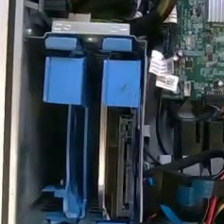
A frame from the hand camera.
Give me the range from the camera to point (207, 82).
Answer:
approx. 13.7 inches
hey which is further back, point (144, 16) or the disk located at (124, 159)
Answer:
point (144, 16)
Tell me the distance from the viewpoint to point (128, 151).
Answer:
approx. 8.7 inches
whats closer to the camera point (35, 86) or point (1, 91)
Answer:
point (35, 86)
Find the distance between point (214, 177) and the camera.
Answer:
approx. 9.8 inches
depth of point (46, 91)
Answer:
approx. 8.3 inches
